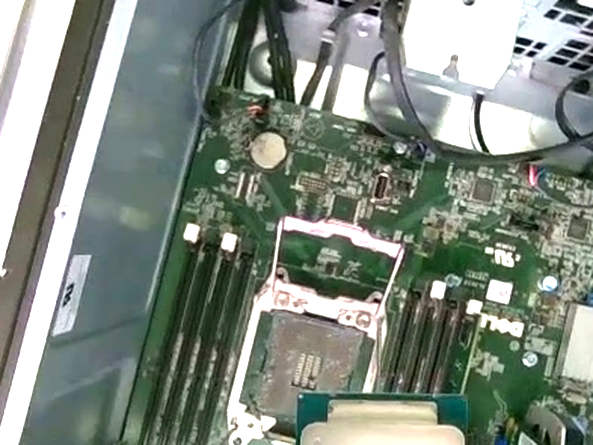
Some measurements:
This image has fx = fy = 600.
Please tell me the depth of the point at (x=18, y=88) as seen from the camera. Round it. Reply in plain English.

It's roughly 0.37 meters from the lens.

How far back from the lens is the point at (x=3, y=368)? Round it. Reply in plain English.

The camera is 0.19 meters from the point at (x=3, y=368).

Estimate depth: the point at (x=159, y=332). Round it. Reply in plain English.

Maybe 0.34 meters.

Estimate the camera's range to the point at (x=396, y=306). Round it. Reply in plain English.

Looks like 0.33 meters.

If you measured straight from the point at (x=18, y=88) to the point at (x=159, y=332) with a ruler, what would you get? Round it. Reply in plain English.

Just about 0.17 meters.

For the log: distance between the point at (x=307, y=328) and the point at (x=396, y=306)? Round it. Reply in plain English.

Around 0.05 meters.

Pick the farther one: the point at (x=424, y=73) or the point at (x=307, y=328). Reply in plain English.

It's the point at (x=307, y=328).

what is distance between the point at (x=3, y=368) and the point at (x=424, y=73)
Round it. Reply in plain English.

roughly 0.20 meters

